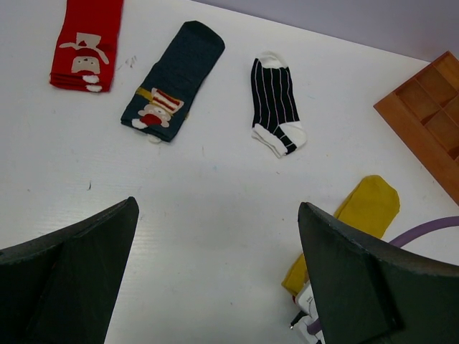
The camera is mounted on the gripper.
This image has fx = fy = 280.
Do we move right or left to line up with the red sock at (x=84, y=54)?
left
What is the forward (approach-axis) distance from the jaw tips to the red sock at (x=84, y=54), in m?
0.324
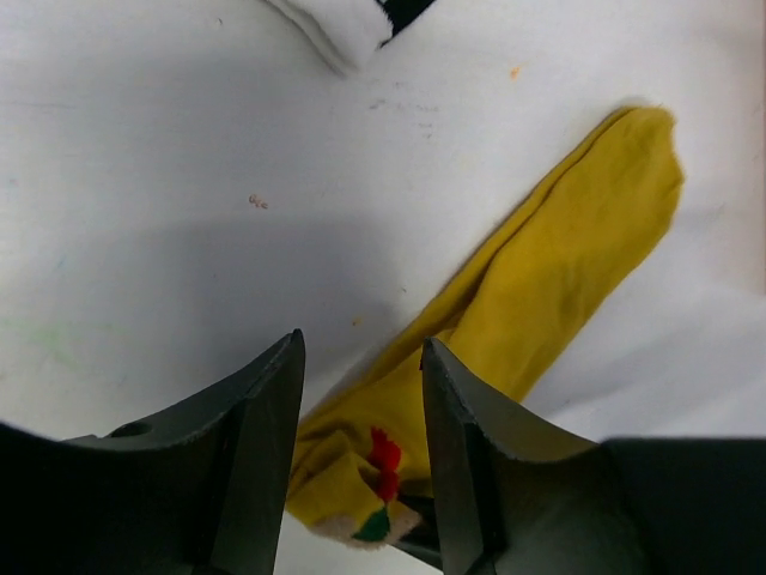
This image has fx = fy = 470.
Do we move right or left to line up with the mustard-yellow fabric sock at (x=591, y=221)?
right
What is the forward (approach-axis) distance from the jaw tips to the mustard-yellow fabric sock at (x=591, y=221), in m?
0.079
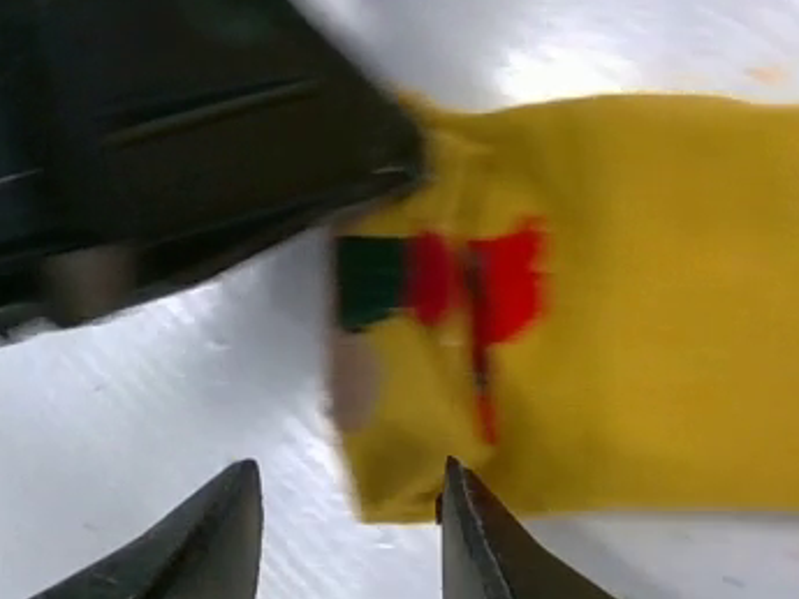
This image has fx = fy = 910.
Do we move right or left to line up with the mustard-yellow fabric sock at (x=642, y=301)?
right
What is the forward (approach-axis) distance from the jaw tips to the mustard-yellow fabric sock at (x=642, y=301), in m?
0.041
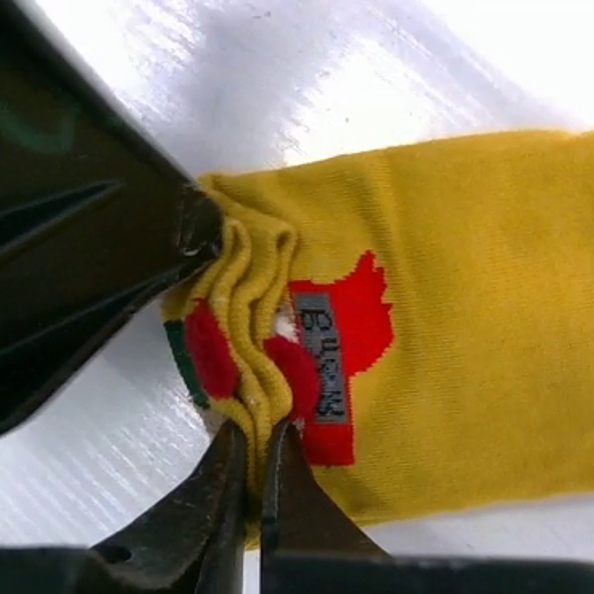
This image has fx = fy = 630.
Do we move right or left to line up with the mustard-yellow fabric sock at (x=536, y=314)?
right
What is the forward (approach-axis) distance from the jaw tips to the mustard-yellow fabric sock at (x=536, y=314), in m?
0.010
